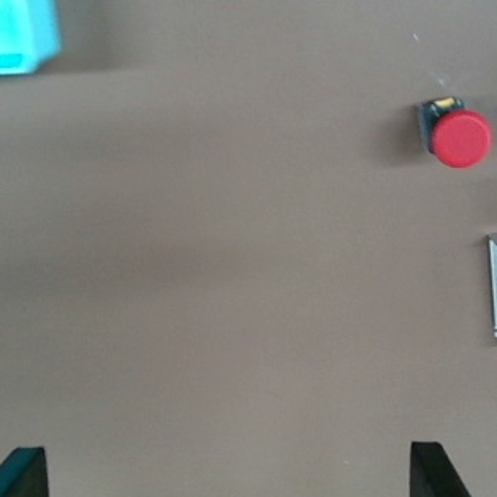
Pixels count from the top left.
Q: Tell me if the red button would slide into a 20 mm opening without touching the sides. Reply YES or NO.
A: NO
Q: In this picture, how far from the camera is the red button?
A: 403 mm
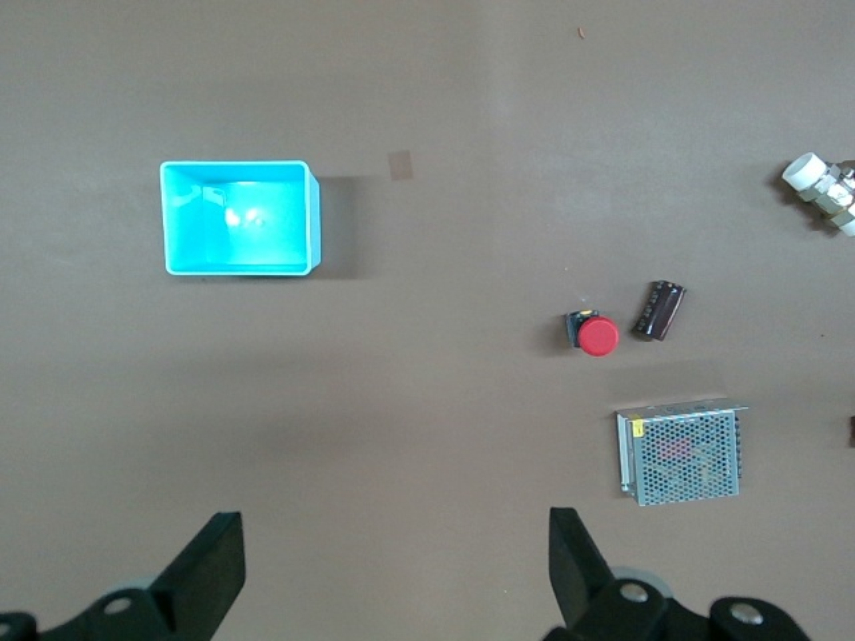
Q: In this picture, how far from the camera is the red button?
A: 499 mm
